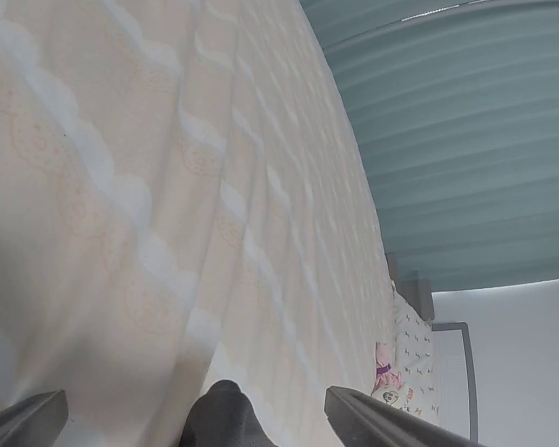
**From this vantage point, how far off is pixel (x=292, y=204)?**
0.281 metres

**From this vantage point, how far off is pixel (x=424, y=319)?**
1.682 metres

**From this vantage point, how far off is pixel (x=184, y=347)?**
0.114 metres

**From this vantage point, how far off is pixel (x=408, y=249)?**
1.859 metres

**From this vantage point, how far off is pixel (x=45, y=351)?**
0.058 metres

